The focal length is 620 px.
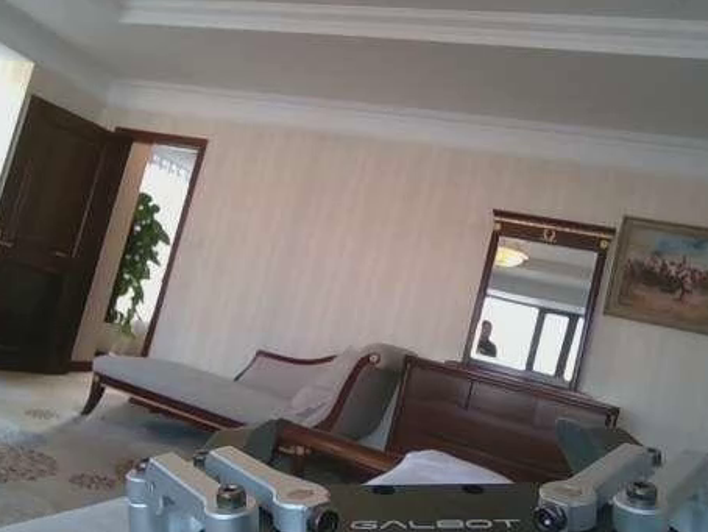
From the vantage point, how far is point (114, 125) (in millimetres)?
5144

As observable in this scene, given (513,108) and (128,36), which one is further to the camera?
(128,36)

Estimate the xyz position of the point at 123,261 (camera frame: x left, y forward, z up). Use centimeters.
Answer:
(196.9, 536.4, 3.7)

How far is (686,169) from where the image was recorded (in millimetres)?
3485

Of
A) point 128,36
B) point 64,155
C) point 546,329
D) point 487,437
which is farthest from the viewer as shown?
point 64,155

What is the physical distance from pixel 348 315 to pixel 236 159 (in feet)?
4.943

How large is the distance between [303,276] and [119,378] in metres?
1.330

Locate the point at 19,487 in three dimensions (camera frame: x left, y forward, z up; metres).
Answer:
(1.318, 2.439, -0.875)

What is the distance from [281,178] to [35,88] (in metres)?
1.880

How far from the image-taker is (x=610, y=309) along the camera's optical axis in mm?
3485

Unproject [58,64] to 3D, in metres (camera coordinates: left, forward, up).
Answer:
(2.165, 4.651, 1.474)

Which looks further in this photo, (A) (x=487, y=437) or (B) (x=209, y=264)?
(B) (x=209, y=264)

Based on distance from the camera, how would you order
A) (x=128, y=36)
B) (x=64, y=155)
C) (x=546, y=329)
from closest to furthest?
(x=546, y=329) → (x=128, y=36) → (x=64, y=155)

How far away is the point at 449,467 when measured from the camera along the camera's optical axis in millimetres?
1624

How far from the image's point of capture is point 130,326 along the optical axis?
5155mm

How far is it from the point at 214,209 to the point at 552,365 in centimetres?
265.3

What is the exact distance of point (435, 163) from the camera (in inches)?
160.10

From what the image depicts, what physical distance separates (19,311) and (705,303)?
15.151ft

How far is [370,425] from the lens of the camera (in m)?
3.534

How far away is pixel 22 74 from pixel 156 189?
3.949ft

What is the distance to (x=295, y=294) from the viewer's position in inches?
167.60

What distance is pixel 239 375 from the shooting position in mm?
4203

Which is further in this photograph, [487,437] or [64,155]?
[64,155]
